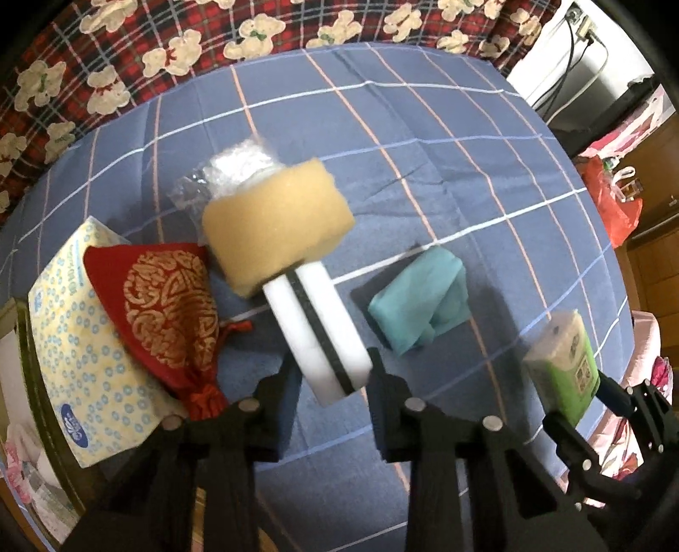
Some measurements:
Query: Check if the spot at x=281, y=108 is closer to camera than the spot at x=221, y=388.
A) No
B) Yes
Result: A) No
Query: What's the length of the vector from the spot at x=515, y=283 to the spot at x=221, y=388?
A) 0.35 m
B) 0.23 m
Result: B) 0.23 m
Query: Say which is nearer to the lens: the spot at x=515, y=283 or the spot at x=251, y=271.
A) the spot at x=251, y=271
B) the spot at x=515, y=283
Result: A) the spot at x=251, y=271
Query: Depth check: is the spot at x=231, y=236 in front of the spot at x=258, y=74 from the camera's point of view?
A) Yes
B) No
Result: A) Yes
Query: I need the actual distance from the spot at x=281, y=108 to the spot at x=231, y=236, not the on-screen one.
A) 0.17 m
B) 0.30 m
C) 0.05 m
D) 0.09 m
Result: A) 0.17 m
Query: Give the depth of the spot at x=245, y=126 relative to the camera.
A) 0.18 m
B) 0.11 m
C) 0.07 m
Result: A) 0.18 m
